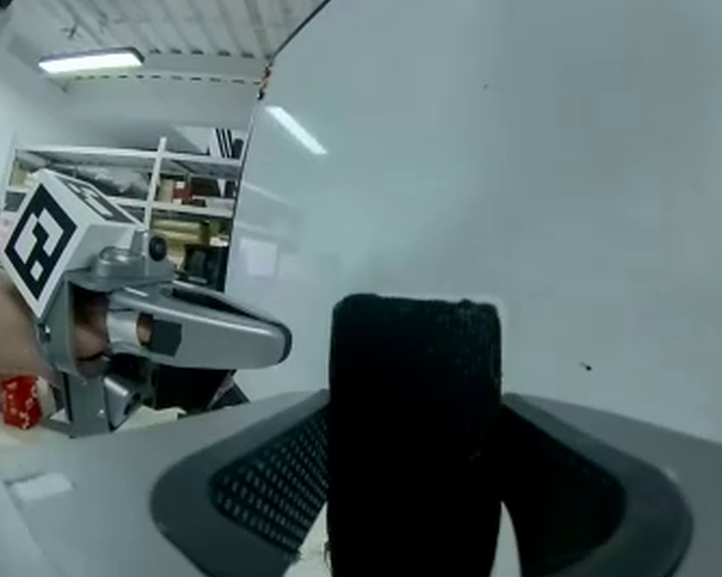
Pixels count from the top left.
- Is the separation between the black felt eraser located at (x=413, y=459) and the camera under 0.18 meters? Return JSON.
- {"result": true}
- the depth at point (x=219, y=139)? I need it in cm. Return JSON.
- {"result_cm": 376.0}
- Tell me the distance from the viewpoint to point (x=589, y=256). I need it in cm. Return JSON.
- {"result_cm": 19.1}
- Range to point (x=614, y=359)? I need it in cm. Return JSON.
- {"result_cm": 17.7}
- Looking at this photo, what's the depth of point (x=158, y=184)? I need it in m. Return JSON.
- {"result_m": 2.417}
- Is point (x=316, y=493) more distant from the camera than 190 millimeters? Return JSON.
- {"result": false}
